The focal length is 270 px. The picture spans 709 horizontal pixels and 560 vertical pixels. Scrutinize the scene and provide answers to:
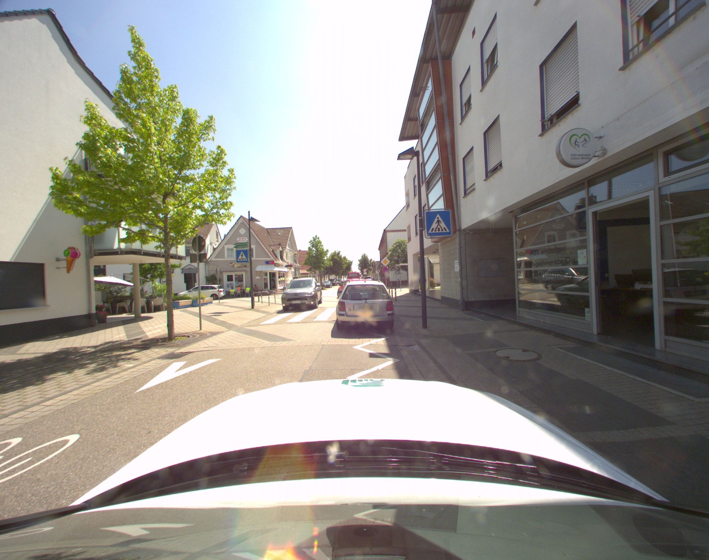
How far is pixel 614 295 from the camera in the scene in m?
7.09

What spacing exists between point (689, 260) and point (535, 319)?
3551 mm

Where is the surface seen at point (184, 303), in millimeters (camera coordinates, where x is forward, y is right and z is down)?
(17027, -11253, 1580)

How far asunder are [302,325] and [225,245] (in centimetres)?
2614

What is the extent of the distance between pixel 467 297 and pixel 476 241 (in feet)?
7.20

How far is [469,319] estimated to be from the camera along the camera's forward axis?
8.33 metres

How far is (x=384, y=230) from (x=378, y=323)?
1533 inches

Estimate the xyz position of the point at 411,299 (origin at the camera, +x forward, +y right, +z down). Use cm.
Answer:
(1747, 343, 133)

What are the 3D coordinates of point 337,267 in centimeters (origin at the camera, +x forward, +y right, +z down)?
(6871, -556, -276)

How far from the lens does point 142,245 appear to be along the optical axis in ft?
26.3

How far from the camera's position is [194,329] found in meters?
9.19

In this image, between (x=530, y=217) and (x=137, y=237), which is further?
(x=530, y=217)

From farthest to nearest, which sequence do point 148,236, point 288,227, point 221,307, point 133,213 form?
point 288,227 > point 221,307 > point 148,236 > point 133,213

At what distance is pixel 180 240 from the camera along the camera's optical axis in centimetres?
804

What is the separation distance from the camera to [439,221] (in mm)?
7826

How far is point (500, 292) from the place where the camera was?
10.5 meters

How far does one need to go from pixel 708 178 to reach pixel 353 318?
768 cm

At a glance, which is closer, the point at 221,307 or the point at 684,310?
the point at 684,310

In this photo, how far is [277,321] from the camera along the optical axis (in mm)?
9892

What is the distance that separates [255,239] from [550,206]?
3003 cm

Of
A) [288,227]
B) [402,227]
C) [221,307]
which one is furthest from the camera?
[402,227]

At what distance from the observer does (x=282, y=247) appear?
34393mm

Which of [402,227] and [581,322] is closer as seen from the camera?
[581,322]
